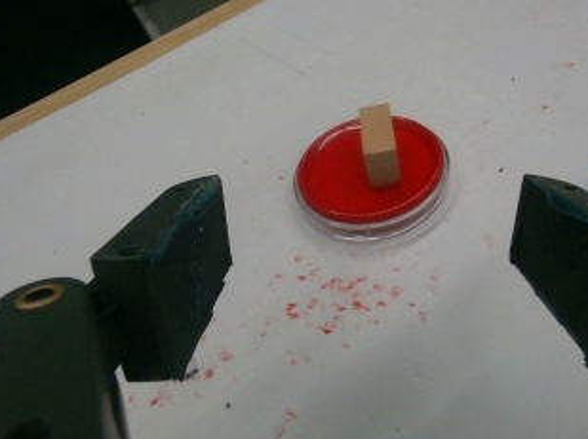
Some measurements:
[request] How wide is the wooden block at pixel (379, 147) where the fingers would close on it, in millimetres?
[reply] ~14 millimetres
